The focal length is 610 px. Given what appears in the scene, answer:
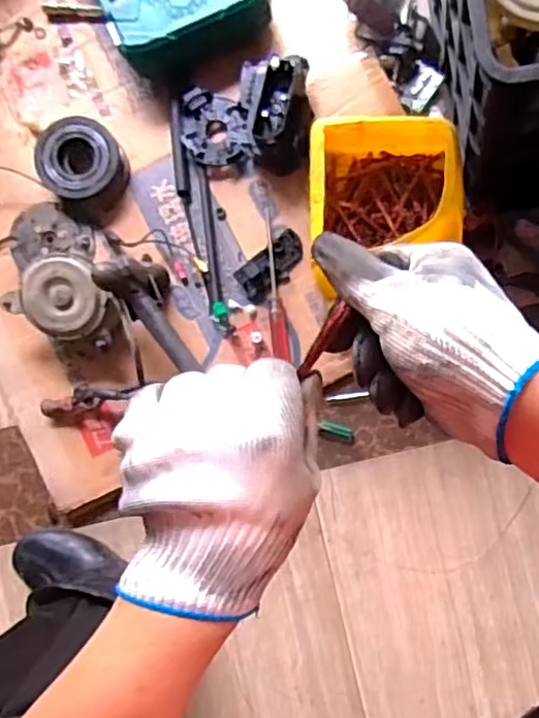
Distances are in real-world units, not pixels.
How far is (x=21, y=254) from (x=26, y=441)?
25.0cm

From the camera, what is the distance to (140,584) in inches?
12.11

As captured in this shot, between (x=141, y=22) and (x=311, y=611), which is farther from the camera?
(x=141, y=22)

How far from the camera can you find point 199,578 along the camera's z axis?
0.299 metres

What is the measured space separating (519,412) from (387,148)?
0.619 metres

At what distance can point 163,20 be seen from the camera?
0.888 metres

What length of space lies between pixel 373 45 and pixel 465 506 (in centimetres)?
62.2

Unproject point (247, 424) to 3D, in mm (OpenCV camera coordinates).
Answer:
(-7, 36, 306)

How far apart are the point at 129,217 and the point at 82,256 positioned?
0.096 metres

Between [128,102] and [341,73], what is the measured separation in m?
0.295

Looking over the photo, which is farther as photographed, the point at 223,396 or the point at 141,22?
the point at 141,22

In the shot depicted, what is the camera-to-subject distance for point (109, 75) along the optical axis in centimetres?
98.4

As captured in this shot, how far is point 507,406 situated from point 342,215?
599mm

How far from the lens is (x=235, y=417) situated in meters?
0.313

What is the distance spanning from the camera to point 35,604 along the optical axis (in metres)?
0.678

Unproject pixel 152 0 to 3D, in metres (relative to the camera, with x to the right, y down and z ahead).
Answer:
(-0.120, -0.425, 0.902)

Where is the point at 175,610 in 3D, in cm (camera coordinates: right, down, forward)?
(-4.2, 12.4, 29.5)

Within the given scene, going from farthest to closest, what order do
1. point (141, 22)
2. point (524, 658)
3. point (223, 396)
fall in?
point (141, 22) > point (524, 658) > point (223, 396)

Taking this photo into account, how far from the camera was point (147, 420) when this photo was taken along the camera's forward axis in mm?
329

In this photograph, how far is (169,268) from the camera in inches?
35.14

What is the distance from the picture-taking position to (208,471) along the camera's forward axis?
298 millimetres

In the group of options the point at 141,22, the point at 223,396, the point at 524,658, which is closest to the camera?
the point at 223,396
